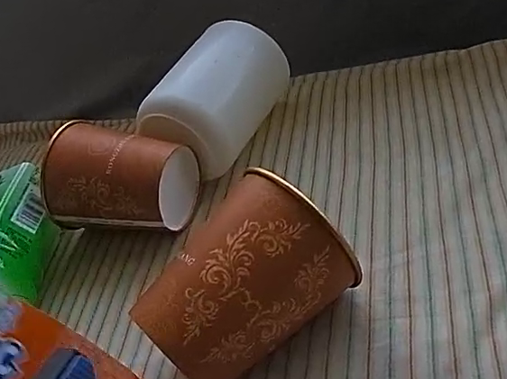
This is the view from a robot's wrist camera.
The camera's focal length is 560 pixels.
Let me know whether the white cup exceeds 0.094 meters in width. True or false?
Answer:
False.
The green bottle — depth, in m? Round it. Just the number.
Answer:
0.29
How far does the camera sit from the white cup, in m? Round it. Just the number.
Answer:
0.33
